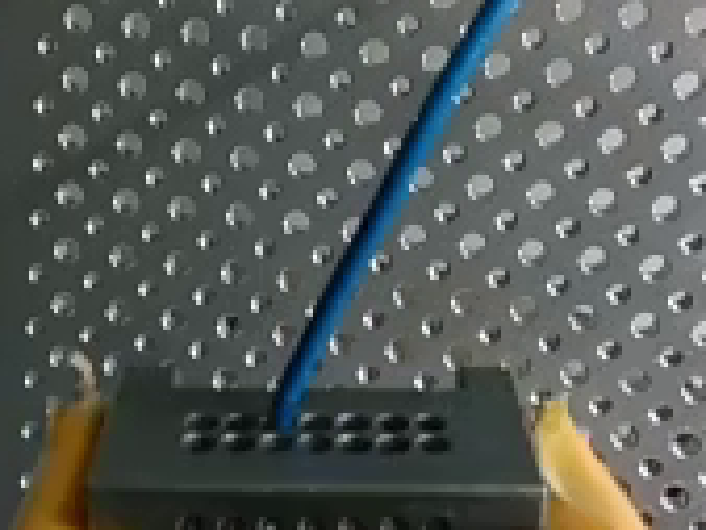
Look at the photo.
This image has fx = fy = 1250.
Work out how far the surface at (x=628, y=411) is from the surface at (x=173, y=273). 164 millimeters
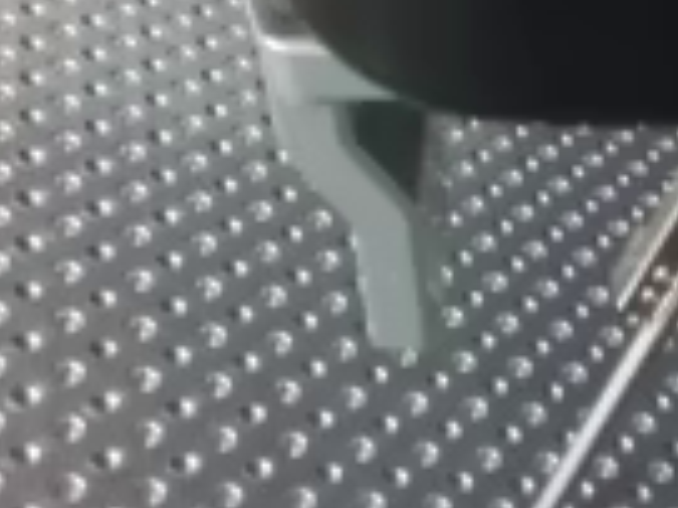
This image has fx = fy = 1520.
Work out how far the surface at (x=444, y=440) is from the surface at (x=344, y=495). 41 millimeters
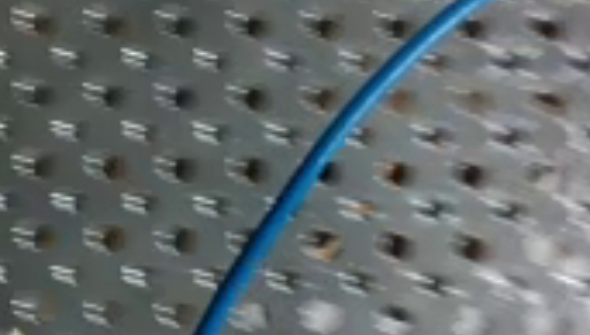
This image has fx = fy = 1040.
Work out how far the surface at (x=557, y=253) is from the surface at (x=439, y=50). 64 millimeters
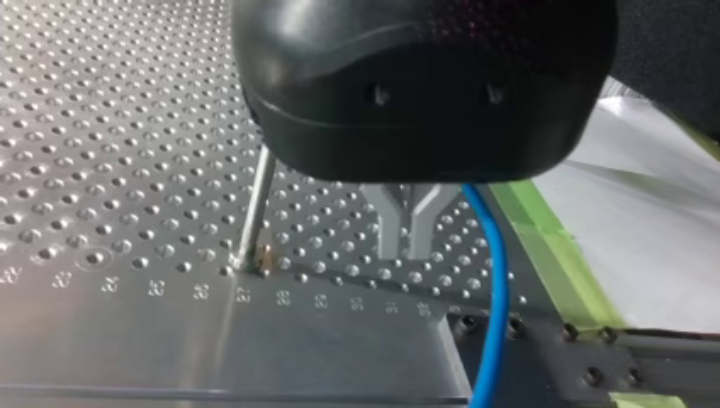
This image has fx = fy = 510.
Work out how far the surface at (x=157, y=211) is from the post @ (x=257, y=208). 69 millimeters
